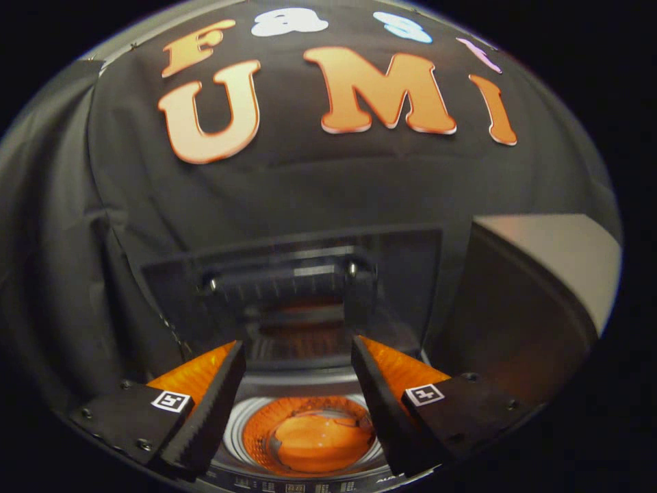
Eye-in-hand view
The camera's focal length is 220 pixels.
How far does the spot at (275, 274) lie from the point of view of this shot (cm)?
The spot at (275, 274) sits about 24.7 cm away.

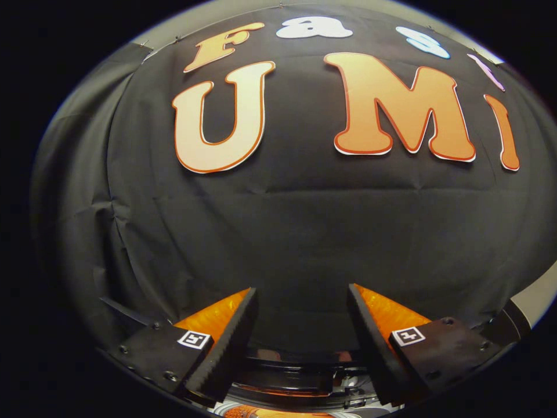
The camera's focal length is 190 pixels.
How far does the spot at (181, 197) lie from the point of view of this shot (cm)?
The spot at (181, 197) sits about 50.6 cm away.

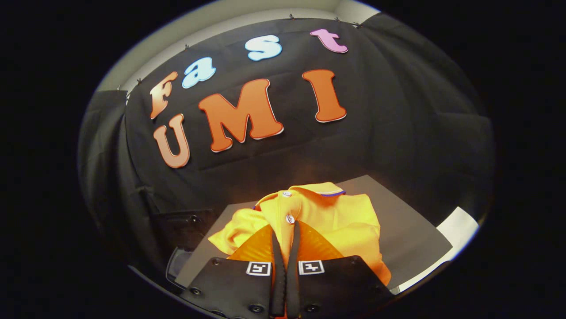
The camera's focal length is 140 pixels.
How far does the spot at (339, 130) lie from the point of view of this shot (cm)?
The spot at (339, 130) sits about 64.5 cm away.

